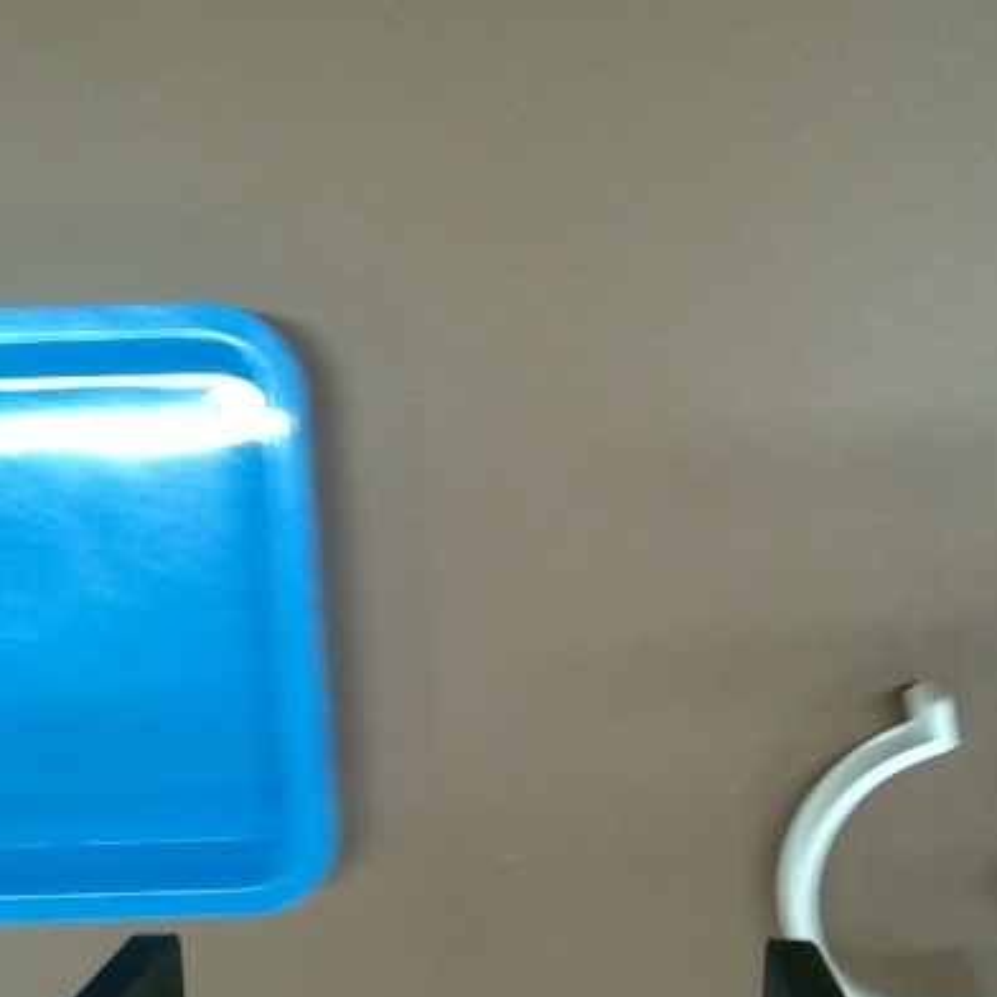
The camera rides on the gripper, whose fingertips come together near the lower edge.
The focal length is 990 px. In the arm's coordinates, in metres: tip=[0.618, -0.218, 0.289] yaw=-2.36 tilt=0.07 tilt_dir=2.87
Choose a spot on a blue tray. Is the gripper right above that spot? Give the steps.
Blue tray: pixel (21, 616)
Going straight down, the gripper lands at: (489, 663)
Offset right in the image ≈ -0.209 m
Offset up in the image ≈ 0.027 m
Image right, in the arm's axes = (cos(yaw), sin(yaw)) = (cos(-2.36), sin(-2.36)) = (-0.710, -0.704)
Image up, in the arm's axes = (-sin(yaw), cos(yaw)) = (0.704, -0.710)
Move = offset right · image right + offset up · image up = -0.209 · (-0.710, -0.704) + 0.027 · (0.704, -0.710) = (0.167, 0.128) m
Goal = tip + move = (0.618, -0.218) + (0.167, 0.128) = (0.785, -0.090) m
Distance to move = √(0.167² + 0.128²) = 0.210 m
Lined up (within 0.02 m)? 0.210 ≥ 0.02, so no
